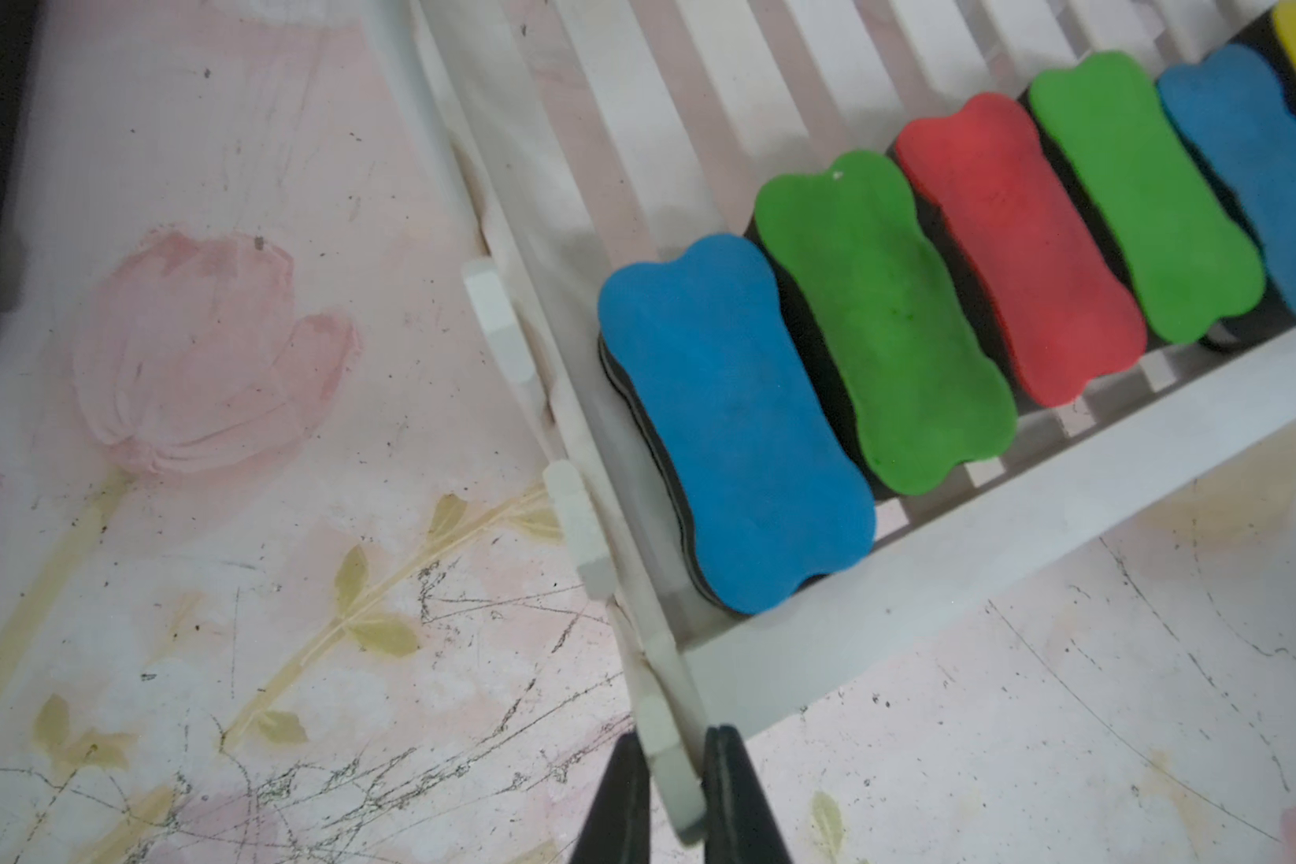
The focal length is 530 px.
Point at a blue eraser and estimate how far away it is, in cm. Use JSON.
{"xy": [699, 352], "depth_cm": 10.3}
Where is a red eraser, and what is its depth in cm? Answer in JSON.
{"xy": [972, 159], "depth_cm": 11.7}
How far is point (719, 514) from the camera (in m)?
0.099
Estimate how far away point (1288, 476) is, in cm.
30.8
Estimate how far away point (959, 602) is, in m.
0.114
